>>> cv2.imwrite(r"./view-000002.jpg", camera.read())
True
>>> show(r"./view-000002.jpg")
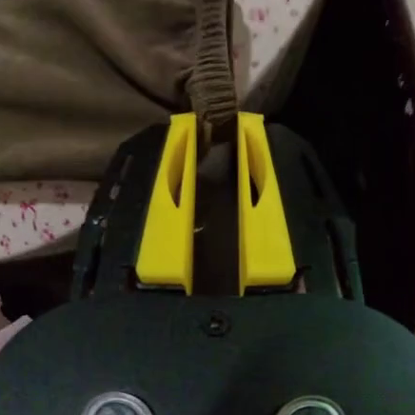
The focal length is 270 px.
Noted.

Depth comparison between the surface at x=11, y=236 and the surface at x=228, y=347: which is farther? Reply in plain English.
That's the surface at x=11, y=236.
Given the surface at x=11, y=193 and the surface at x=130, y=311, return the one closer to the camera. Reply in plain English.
The surface at x=130, y=311 is the nearer one.
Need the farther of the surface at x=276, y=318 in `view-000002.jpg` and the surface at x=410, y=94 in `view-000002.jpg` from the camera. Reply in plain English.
The more distant is the surface at x=410, y=94 in `view-000002.jpg`.
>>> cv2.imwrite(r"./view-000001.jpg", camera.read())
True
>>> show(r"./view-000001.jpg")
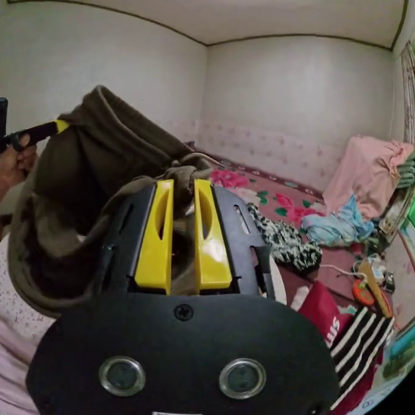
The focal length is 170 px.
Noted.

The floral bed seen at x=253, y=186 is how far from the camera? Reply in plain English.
It's 174.5 centimetres away.
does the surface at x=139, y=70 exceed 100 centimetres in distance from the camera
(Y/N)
Y
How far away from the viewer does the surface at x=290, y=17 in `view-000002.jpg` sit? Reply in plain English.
I'd say 18.5 centimetres.
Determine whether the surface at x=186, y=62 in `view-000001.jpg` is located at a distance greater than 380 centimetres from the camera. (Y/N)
N
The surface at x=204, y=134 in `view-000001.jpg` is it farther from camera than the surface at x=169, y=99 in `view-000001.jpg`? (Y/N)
Y
